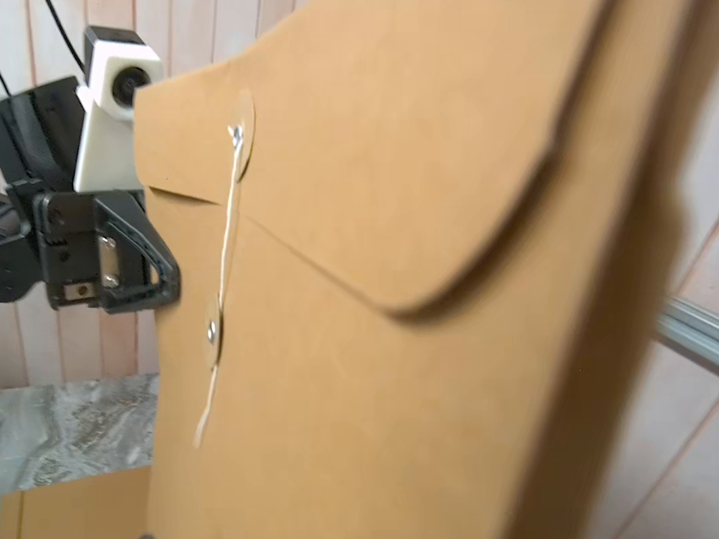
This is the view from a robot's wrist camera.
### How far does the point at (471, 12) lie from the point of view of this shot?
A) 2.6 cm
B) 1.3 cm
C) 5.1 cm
C)

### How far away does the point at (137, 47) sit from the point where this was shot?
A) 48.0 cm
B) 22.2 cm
B)

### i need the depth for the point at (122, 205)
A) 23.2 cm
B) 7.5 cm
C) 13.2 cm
A)

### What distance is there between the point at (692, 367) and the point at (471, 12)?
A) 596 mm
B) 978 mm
A)

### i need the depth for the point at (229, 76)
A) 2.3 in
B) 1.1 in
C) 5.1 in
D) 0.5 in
C)

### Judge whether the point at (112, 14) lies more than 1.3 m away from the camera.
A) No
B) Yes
A)

